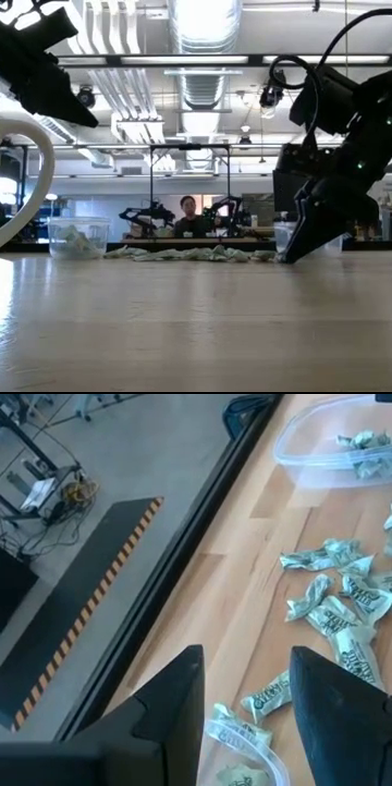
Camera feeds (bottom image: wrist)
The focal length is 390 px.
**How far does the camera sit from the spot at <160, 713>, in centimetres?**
6.8

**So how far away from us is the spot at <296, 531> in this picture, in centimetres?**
39.6

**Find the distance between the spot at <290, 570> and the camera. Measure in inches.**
14.5

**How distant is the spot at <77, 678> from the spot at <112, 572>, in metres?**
0.617

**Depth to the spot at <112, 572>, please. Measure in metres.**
2.184

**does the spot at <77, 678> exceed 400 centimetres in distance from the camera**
No.

